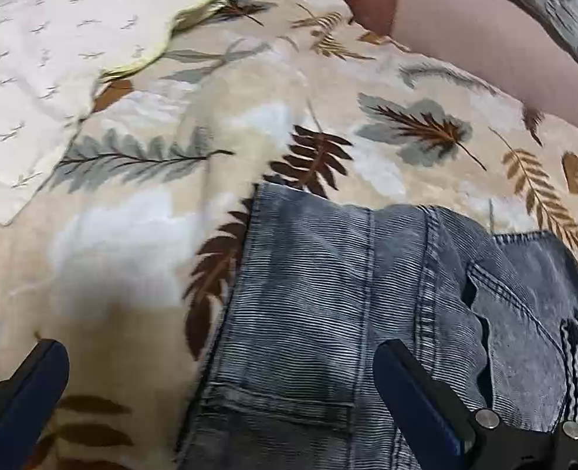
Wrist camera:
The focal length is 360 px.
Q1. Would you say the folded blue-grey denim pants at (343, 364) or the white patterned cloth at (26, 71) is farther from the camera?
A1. The white patterned cloth

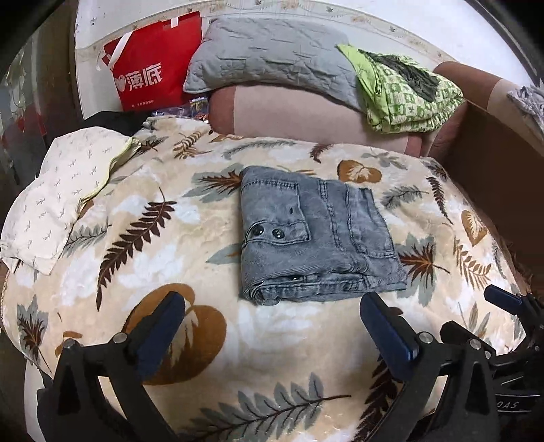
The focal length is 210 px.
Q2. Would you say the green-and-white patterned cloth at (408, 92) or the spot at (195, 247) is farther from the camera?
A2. The green-and-white patterned cloth at (408, 92)

